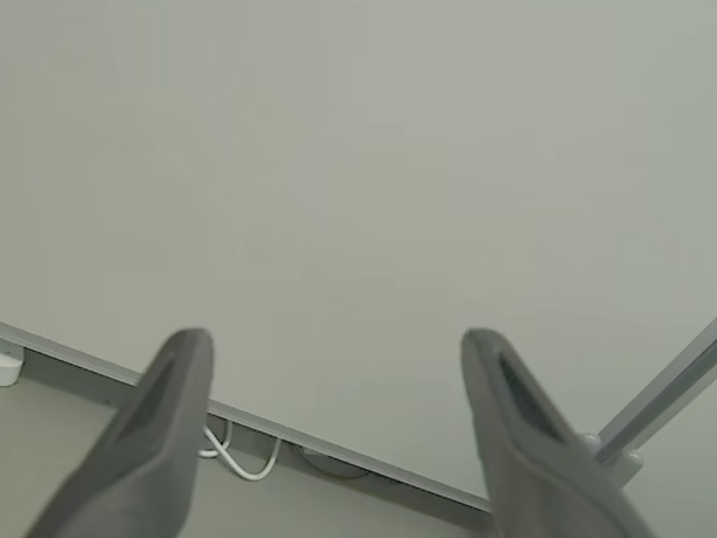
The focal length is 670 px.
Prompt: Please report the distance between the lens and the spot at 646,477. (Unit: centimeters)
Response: 90.4 cm

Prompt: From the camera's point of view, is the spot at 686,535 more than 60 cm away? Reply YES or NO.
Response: YES

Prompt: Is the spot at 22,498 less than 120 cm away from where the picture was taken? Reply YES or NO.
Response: YES

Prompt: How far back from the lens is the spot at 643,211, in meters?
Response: 0.695 m

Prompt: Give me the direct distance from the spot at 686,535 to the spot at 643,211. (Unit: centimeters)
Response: 57.9 cm

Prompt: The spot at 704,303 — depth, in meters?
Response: 0.762 m

